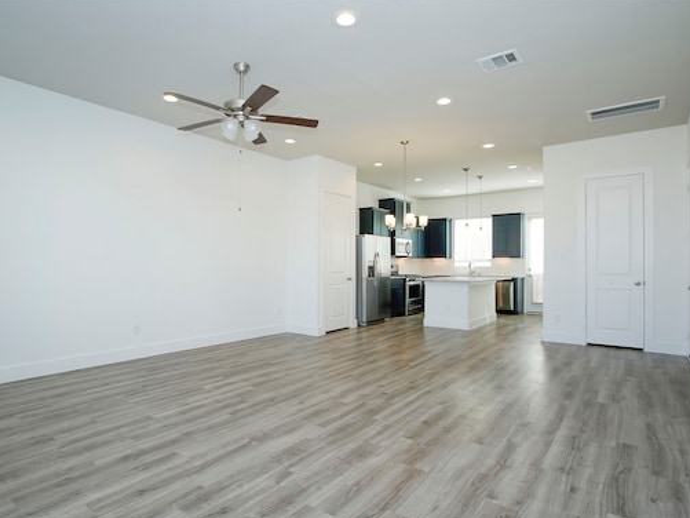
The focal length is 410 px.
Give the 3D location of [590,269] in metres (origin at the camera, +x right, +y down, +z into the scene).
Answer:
(3.55, 0.15, 6.09)

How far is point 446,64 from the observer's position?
3739 millimetres

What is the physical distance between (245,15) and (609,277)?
5758 millimetres

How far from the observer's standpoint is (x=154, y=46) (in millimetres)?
3419

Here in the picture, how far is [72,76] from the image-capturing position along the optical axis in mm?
3934

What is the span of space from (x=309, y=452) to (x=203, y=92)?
3707 mm

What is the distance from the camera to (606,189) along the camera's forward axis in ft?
19.7

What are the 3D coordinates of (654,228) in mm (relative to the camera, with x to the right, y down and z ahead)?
(4155, -415, 5680)

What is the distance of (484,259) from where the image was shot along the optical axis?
10944 mm

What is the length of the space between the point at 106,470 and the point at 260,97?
2726mm

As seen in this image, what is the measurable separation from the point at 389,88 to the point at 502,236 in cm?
704

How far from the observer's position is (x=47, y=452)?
2.51 m

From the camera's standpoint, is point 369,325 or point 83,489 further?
point 369,325

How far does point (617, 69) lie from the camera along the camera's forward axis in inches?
154

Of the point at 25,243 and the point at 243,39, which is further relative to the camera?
the point at 25,243

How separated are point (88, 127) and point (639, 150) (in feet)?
23.2

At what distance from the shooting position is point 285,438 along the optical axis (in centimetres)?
277

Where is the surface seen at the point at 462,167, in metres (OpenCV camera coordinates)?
(2.20, -1.73, 7.83)

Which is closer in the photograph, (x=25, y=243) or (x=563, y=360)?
(x=25, y=243)

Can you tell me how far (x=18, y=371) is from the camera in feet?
13.1

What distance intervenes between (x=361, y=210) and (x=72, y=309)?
18.8 ft

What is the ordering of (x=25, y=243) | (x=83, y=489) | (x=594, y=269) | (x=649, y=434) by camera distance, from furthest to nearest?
(x=594, y=269)
(x=25, y=243)
(x=649, y=434)
(x=83, y=489)

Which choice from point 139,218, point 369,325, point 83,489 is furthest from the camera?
point 369,325
